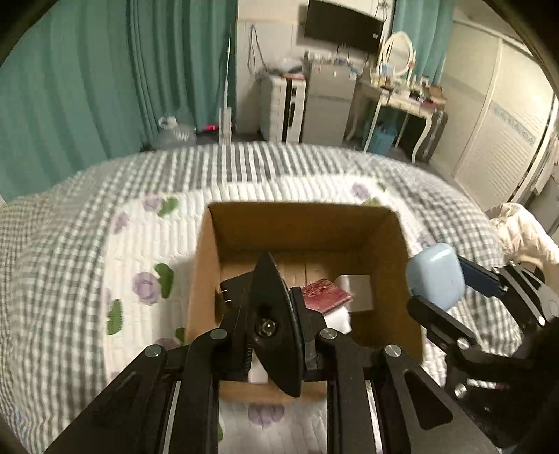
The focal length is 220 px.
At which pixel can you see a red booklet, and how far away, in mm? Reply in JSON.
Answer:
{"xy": [325, 295], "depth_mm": 230}

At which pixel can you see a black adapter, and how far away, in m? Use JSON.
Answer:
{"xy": [234, 290], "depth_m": 0.233}

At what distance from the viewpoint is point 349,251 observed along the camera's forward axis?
301mm

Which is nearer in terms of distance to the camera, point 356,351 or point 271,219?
point 356,351

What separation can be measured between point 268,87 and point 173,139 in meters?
0.777

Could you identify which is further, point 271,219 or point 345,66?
point 345,66

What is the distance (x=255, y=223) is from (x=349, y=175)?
0.257m

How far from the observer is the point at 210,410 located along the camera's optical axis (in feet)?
0.140

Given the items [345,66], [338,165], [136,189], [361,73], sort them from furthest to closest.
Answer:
[361,73]
[345,66]
[338,165]
[136,189]

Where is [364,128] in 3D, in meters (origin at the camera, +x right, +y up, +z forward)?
(0.878, 1.035, 1.685)

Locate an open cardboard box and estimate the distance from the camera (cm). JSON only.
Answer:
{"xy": [307, 224], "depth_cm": 24.5}

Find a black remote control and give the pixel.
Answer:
(274, 325)

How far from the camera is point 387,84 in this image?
1.296 metres

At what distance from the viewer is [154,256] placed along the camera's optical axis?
0.274 meters

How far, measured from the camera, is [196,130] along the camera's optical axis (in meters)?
1.768

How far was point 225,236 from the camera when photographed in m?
0.259

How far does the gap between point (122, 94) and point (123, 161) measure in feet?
4.655

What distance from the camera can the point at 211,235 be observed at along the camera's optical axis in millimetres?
223

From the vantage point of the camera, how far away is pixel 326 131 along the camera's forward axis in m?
1.605

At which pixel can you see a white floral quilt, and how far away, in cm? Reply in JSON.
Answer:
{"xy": [139, 251], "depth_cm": 26.9}

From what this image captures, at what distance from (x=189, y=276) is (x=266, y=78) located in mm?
1603

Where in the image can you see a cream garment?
(524,231)

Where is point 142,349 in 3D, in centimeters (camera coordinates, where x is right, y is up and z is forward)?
(-15.9, -13.7, 20.6)
